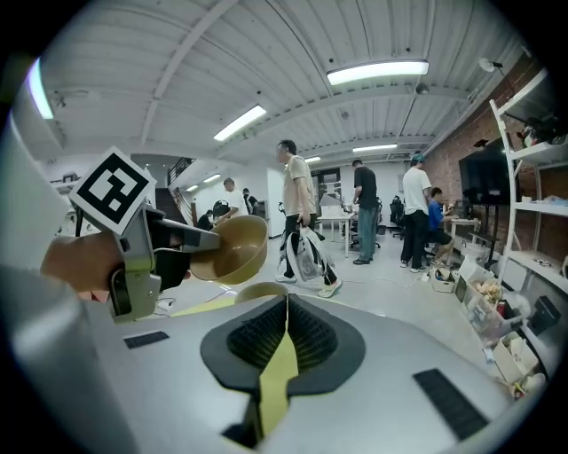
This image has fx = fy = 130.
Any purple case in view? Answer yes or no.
No
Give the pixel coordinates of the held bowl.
233,248
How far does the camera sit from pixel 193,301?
About 1.41 m
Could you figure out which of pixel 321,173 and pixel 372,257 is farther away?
Pixel 321,173
